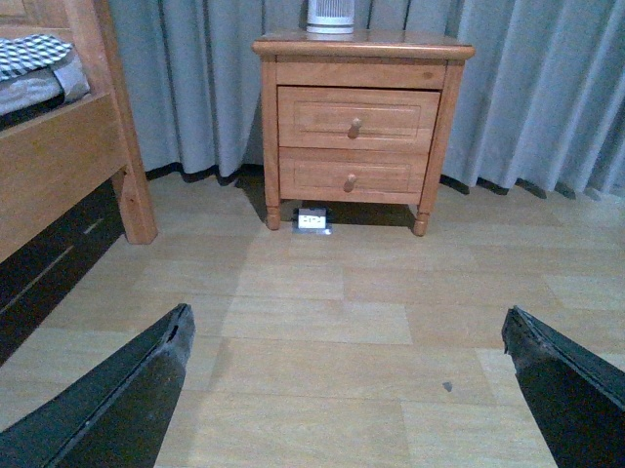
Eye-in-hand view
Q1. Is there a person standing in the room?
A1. No, nobody is visible.

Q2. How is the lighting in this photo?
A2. Fairly even and soft.

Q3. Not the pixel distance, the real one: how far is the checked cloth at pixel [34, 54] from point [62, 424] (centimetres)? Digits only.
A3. 82.3

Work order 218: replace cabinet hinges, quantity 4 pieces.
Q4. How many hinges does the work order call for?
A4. The work order calls for 4 pieces.

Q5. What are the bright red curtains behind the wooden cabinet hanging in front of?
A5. The curtains are blue-grey, not bright red, and what is behind them can't be seen.

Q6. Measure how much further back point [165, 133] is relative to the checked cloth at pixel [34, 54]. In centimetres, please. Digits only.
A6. 60.1

